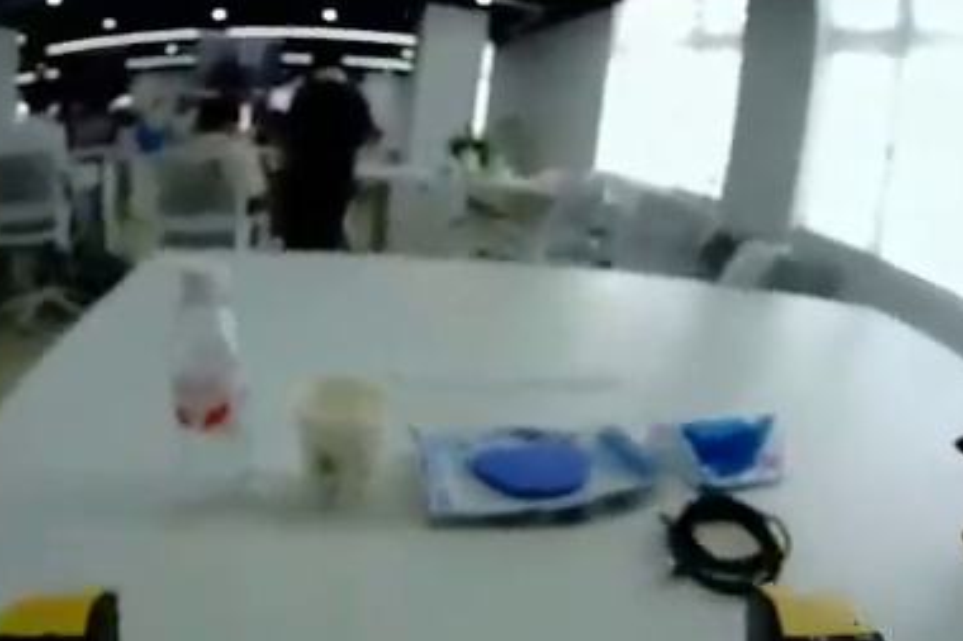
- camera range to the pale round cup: 37.8 cm
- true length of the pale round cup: 9.4 cm
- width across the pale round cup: 5.5 cm
